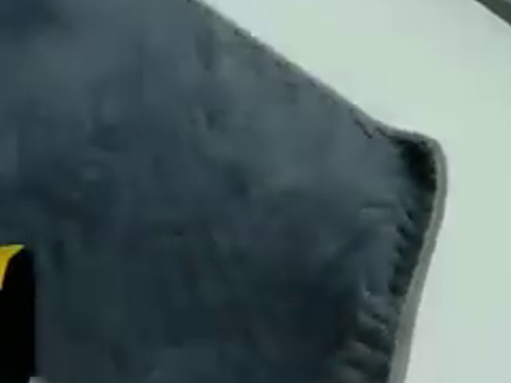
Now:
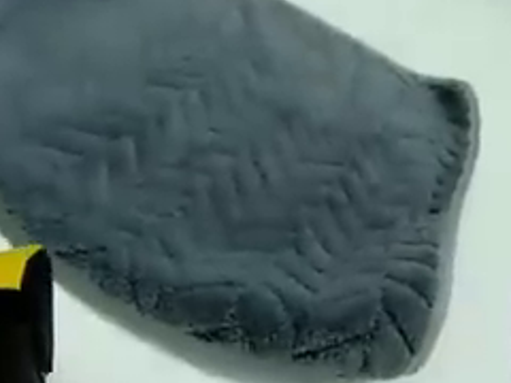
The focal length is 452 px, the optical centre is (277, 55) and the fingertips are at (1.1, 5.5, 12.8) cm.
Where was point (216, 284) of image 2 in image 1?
out of view
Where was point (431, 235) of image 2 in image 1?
[387, 320]
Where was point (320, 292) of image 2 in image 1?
out of view
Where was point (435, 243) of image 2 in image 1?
[391, 330]
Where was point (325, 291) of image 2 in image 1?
out of view
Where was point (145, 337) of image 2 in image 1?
out of view
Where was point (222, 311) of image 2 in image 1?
out of view
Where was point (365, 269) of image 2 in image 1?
[314, 364]
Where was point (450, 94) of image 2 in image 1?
[417, 152]
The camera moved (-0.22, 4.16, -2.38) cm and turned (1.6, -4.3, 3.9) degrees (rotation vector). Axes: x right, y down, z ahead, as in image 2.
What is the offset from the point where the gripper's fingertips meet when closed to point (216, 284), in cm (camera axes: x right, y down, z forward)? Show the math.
Same point in image 1: out of view, so can't triangulate
Estimated depth ≈ 14.7 cm
Right of the camera ≈ -2.2 cm
Down from the camera ≈ 8.3 cm
From the fingertips = (right, down, depth) - fingertips = (-2.2, 8.3, 14.7) - (1.1, 5.5, 12.8) = (-3.3, 2.8, 1.9) cm
Between the fingers? no
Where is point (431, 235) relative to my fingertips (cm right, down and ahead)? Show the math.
Same point in image 1: (387, 320)
Lens distortion: too large to triangulate
Estimated depth ≈ 19.5 cm
Right of the camera ≈ 7.4 cm
Down from the camera ≈ 8.6 cm
From the fingertips = (right, down, depth) - fingertips = (7.4, 8.6, 19.5) - (1.1, 5.5, 12.8) = (6.3, 3.1, 6.7) cm
Between the fingers? no
